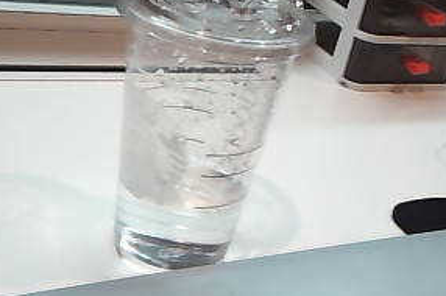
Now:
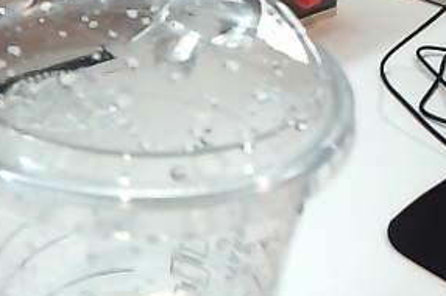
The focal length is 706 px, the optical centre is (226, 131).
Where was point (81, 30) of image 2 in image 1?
out of view
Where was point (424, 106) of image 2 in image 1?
out of view
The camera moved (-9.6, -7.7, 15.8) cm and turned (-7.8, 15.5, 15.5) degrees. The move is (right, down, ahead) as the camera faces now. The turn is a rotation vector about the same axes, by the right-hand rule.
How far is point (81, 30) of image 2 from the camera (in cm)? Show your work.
Same point in image 1: out of view, so can't triangulate
Depth by eye ≈ 16.4 cm
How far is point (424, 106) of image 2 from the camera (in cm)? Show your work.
Same point in image 1: out of view, so can't triangulate
Depth by eye ≈ 46.5 cm
